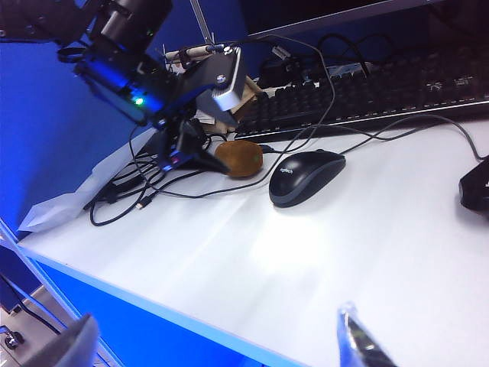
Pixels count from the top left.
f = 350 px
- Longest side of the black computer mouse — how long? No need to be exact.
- 4 in.
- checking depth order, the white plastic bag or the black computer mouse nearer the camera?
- The black computer mouse.
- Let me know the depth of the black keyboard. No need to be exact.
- 18 in.
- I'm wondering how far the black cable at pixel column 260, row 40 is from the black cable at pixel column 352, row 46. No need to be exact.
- 6 in.
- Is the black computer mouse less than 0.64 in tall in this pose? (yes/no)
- No.
